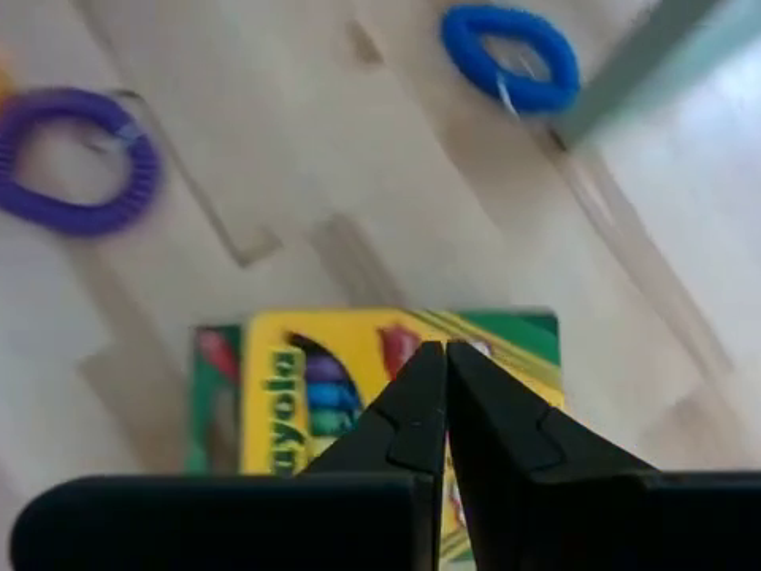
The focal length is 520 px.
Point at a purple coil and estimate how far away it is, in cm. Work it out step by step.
Location: (40, 105)
Edge pixels: (46, 226), (96, 94)
Span in the image = √((96 - 46)² + (226 - 94)²) = 141 px
Actual span ≈ 4.6 cm
Distance from the camera = focal length · actual span / span in the image = 520 · 4.6 / 141 = 17.0 cm
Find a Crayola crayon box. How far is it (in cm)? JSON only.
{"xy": [325, 356], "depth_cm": 14.7}
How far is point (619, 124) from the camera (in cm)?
21.9
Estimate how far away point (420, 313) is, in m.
0.16
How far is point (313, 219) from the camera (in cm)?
18.5
